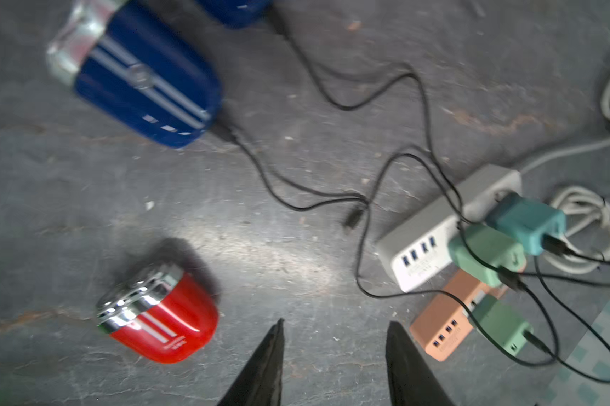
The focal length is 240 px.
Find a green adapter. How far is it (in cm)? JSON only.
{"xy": [498, 319], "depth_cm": 26.3}
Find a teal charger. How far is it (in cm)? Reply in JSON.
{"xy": [524, 218], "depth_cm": 21.4}
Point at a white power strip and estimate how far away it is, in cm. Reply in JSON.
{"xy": [413, 254], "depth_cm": 22.3}
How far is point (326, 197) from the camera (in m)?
0.209
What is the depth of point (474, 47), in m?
0.212
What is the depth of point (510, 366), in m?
0.435
